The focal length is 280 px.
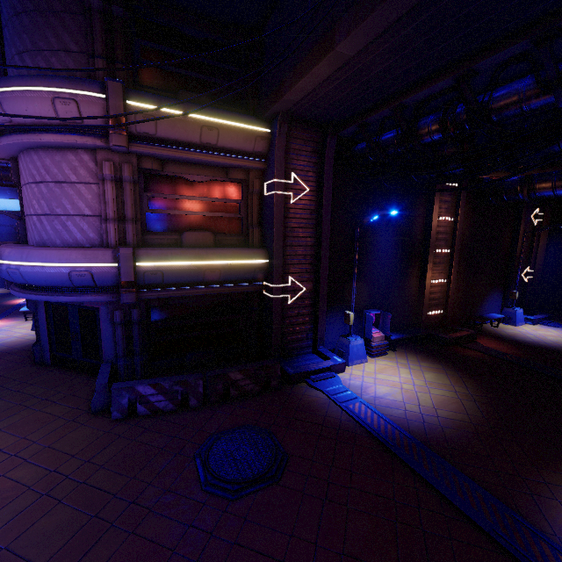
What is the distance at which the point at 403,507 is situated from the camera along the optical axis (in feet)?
18.0

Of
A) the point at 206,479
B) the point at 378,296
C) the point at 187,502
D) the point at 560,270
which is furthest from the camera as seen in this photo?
the point at 560,270

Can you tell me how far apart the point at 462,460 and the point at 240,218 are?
33.4 ft

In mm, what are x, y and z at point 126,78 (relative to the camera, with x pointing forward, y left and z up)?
(8508, 4693, 6128)

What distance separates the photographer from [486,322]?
1770 cm

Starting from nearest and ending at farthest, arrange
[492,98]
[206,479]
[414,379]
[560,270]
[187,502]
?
1. [187,502]
2. [206,479]
3. [492,98]
4. [414,379]
5. [560,270]

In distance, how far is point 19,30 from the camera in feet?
27.0

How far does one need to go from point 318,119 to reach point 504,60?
5308mm

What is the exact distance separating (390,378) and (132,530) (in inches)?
347

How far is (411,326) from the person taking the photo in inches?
598

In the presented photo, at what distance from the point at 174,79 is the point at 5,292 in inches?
992

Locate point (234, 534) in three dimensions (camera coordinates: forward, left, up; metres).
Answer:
(4.94, 0.81, -4.45)

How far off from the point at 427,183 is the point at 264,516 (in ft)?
33.1

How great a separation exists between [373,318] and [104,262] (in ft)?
33.0

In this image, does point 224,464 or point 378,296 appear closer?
point 224,464

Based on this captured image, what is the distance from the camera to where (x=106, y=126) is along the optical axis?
11.9 feet

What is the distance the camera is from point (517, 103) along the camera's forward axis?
6.61 m

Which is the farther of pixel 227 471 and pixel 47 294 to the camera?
pixel 47 294

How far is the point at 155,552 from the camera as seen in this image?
462cm

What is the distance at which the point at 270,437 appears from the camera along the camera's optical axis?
7.14 metres

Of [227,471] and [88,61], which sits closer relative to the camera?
[227,471]

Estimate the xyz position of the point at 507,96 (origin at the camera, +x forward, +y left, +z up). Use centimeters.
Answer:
(673, -542, 443)

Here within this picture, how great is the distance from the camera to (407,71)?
7016mm
